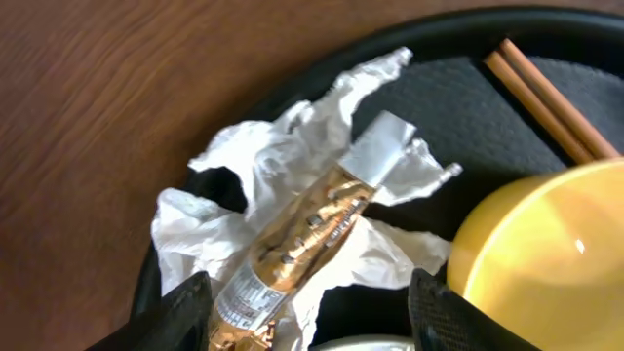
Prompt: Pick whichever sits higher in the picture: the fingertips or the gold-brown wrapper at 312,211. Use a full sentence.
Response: The gold-brown wrapper at 312,211 is higher in the picture.

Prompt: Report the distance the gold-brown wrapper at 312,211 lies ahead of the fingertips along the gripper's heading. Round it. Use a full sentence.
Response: The remaining forward travel before the fingers are even with the gold-brown wrapper at 312,211 is 3 cm.

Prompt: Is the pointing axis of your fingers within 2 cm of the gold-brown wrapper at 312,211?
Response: yep

